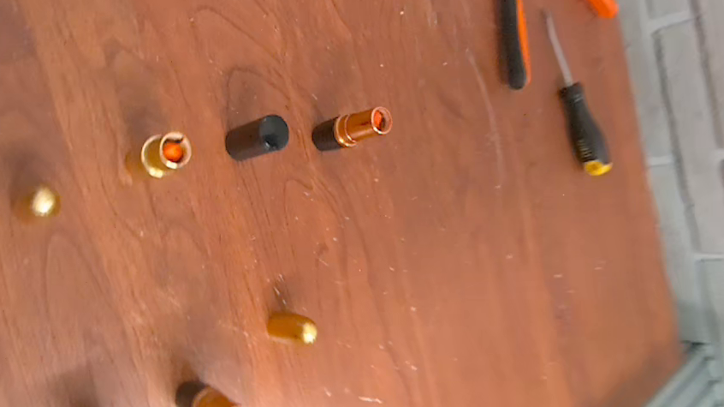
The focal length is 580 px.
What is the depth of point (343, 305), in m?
0.406
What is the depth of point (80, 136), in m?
0.316
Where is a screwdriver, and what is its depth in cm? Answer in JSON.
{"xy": [588, 141], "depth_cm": 56.7}
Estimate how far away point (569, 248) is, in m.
0.561
